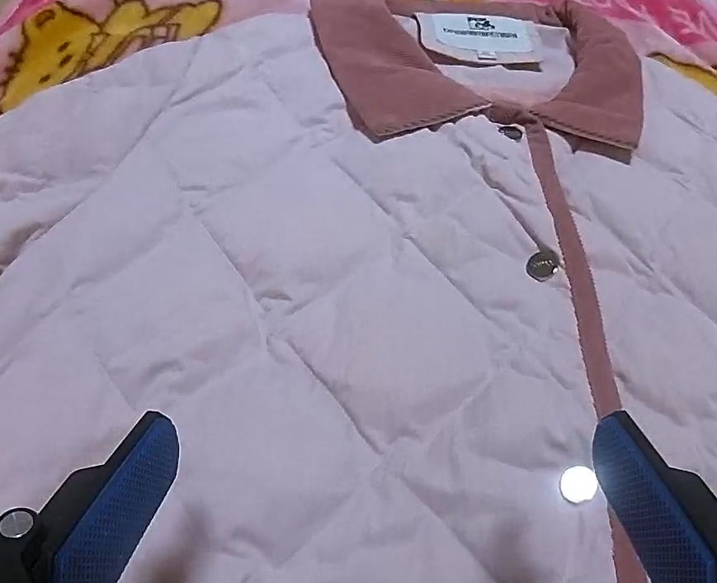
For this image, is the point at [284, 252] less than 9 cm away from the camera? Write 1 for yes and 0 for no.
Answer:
0
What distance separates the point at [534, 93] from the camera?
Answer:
approximately 29.1 cm
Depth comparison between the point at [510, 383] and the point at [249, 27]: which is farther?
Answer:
the point at [249, 27]
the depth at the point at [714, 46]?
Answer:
approximately 38.6 cm
